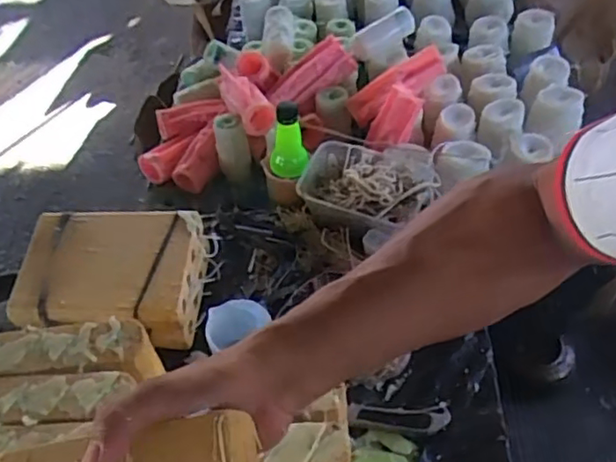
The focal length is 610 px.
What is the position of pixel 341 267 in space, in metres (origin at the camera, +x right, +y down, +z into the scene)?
(0.047, 0.050, 0.844)

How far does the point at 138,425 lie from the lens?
34.9cm

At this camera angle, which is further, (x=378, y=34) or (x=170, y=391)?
(x=378, y=34)

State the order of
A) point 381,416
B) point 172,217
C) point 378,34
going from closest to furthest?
point 381,416, point 172,217, point 378,34

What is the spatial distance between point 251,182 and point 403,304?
0.647m

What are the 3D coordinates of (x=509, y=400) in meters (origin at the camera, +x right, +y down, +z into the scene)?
(0.478, 0.404, 1.437)

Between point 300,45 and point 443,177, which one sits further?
point 300,45

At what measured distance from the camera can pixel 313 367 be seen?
401 millimetres

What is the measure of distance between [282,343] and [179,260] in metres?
0.411

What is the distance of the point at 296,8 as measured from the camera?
1.198 metres

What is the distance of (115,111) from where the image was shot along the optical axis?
2715 mm

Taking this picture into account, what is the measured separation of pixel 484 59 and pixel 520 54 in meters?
0.098

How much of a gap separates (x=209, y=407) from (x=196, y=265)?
44.5 centimetres

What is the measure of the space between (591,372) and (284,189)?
108.7cm

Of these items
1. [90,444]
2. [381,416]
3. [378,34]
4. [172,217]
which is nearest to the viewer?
[90,444]

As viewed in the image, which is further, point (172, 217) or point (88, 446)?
point (172, 217)

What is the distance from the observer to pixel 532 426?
57.58 inches

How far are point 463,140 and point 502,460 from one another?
0.452 metres

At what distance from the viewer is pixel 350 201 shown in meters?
0.825

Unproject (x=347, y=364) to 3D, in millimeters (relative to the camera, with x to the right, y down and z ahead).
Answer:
(27, 91, 413)

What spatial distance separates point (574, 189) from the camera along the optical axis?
35.9cm

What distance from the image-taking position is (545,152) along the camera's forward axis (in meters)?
0.877

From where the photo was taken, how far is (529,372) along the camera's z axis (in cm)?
141.5
